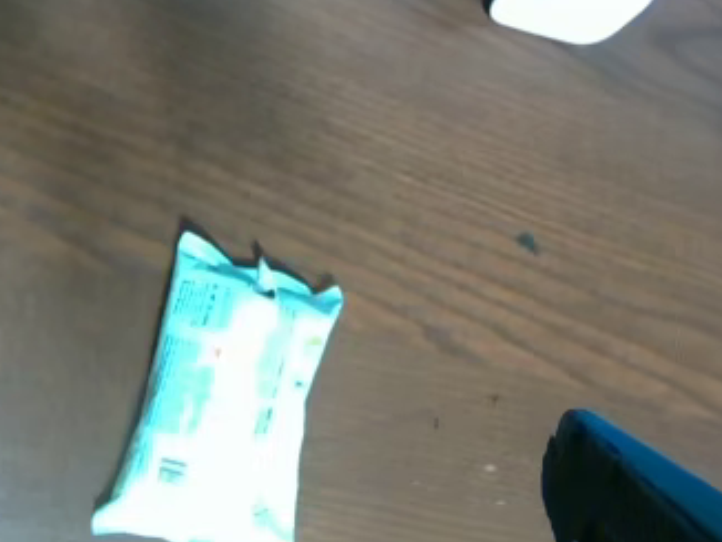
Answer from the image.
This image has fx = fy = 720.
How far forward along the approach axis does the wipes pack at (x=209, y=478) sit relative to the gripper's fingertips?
That'd be 14.8 cm.
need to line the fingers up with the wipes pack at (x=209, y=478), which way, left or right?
Pretty sure it's left.
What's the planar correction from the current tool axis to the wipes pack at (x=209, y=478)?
Shift 1.9 cm left and 16.8 cm down.
